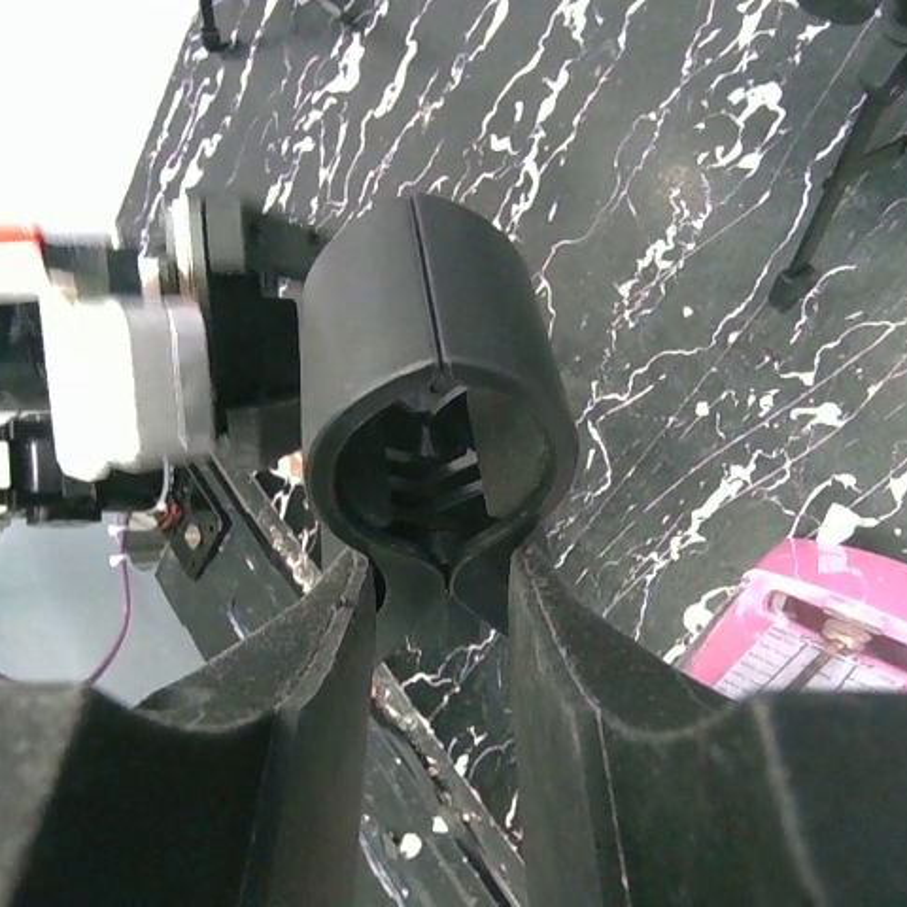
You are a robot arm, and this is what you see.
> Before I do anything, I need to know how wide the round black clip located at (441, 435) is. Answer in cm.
3.8 cm
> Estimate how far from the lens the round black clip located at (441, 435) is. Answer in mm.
132 mm
